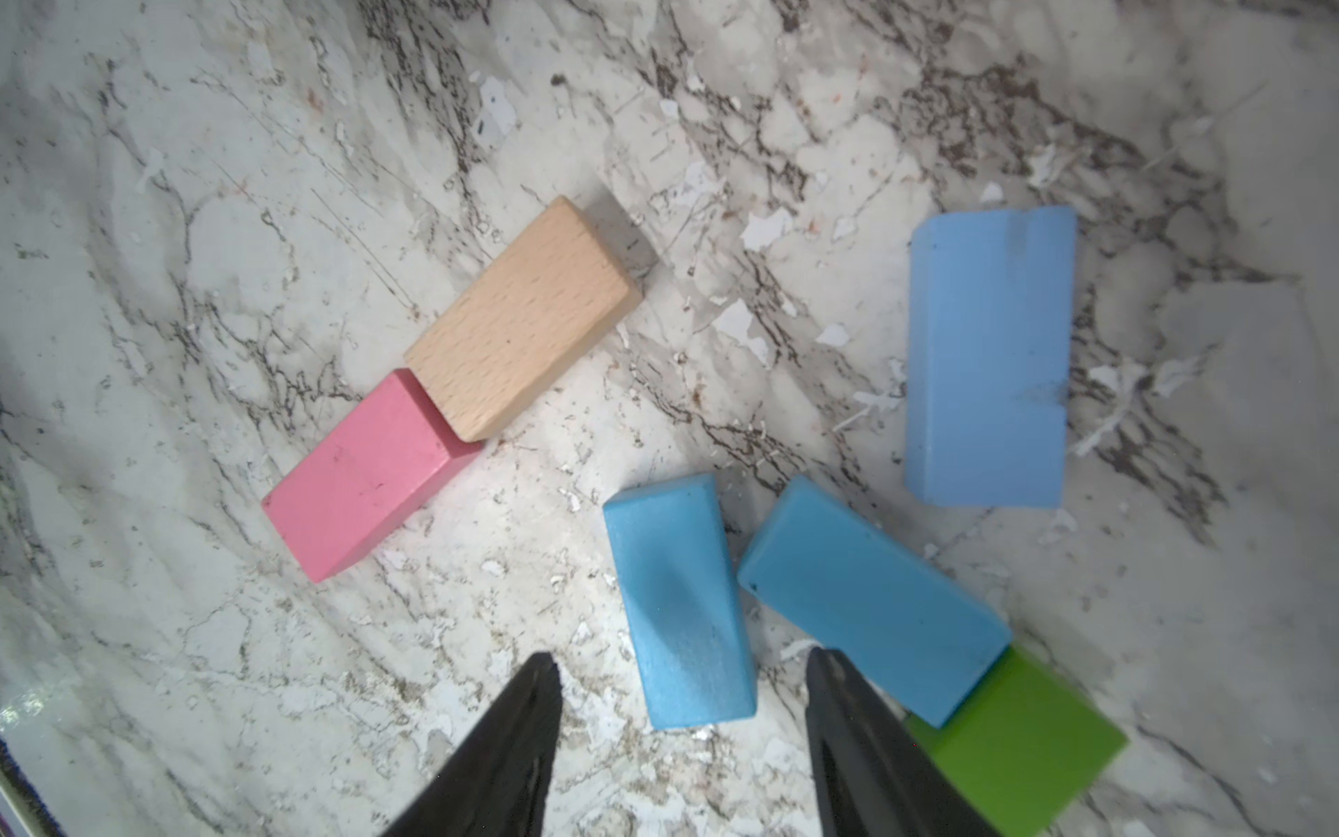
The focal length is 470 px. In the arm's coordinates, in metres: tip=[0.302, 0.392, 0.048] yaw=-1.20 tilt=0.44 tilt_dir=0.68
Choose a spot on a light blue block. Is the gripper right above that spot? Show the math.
Light blue block: pixel (667, 530)
Going straight down, the gripper lands at: (689, 623)
Offset right in the image ≈ -0.005 m
Offset up in the image ≈ 0.022 m
Image right, in the arm's axes = (cos(yaw), sin(yaw)) = (cos(-1.20), sin(-1.20)) = (0.362, -0.932)
Image up, in the arm's axes = (-sin(yaw), cos(yaw)) = (0.932, 0.362)
Move = offset right · image right + offset up · image up = -0.005 · (0.362, -0.932) + 0.022 · (0.932, 0.362) = (0.019, 0.013) m
Goal = tip + move = (0.302, 0.392) + (0.019, 0.013) = (0.321, 0.405) m
Distance to move = √(0.019² + 0.013²) = 0.023 m
Lined up (within 0.02 m)? 0.023 ≥ 0.02, so no
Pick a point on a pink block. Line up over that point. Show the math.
Pink block: pixel (388, 457)
Going straight down, the gripper lands at: (689, 623)
Offset right in the image ≈ -0.084 m
Offset up in the image ≈ 0.038 m
Image right, in the arm's axes = (cos(yaw), sin(yaw)) = (cos(-1.20), sin(-1.20)) = (0.362, -0.932)
Image up, in the arm's axes = (-sin(yaw), cos(yaw)) = (0.932, 0.362)
Move = offset right · image right + offset up · image up = -0.084 · (0.362, -0.932) + 0.038 · (0.932, 0.362) = (0.005, 0.092) m
Goal = tip + move = (0.302, 0.392) + (0.005, 0.092) = (0.307, 0.484) m
Distance to move = √(0.005² + 0.092²) = 0.092 m
Lined up before moving (within 0.02 m)? 0.092 ≥ 0.02, so no
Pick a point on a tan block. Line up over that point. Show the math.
Tan block: pixel (555, 291)
Going straight down, the gripper lands at: (689, 623)
Offset right in the image ≈ -0.034 m
Offset up in the image ≈ 0.079 m
Image right, in the arm's axes = (cos(yaw), sin(yaw)) = (cos(-1.20), sin(-1.20)) = (0.362, -0.932)
Image up, in the arm's axes = (-sin(yaw), cos(yaw)) = (0.932, 0.362)
Move = offset right · image right + offset up · image up = -0.034 · (0.362, -0.932) + 0.079 · (0.932, 0.362) = (0.061, 0.060) m
Goal = tip + move = (0.302, 0.392) + (0.061, 0.060) = (0.363, 0.452) m
Distance to move = √(0.061² + 0.060²) = 0.086 m
Lined up before moving (within 0.02 m)? 0.086 ≥ 0.02, so no
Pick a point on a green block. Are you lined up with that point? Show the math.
Green block: pixel (1025, 745)
Going straight down, the gripper lands at: (689, 623)
Offset right in the image ≈ 0.078 m
Offset up in the image ≈ -0.021 m
Image right, in the arm's axes = (cos(yaw), sin(yaw)) = (cos(-1.20), sin(-1.20)) = (0.362, -0.932)
Image up, in the arm's axes = (-sin(yaw), cos(yaw)) = (0.932, 0.362)
Move = offset right · image right + offset up · image up = 0.078 · (0.362, -0.932) + (-0.021) · (0.932, 0.362) = (0.009, -0.080) m
Goal = tip + move = (0.302, 0.392) + (0.009, -0.080) = (0.311, 0.312) m
Distance to move = √(0.009² + (-0.080)²) = 0.081 m
Lined up (within 0.02 m)? 0.081 ≥ 0.02, so no
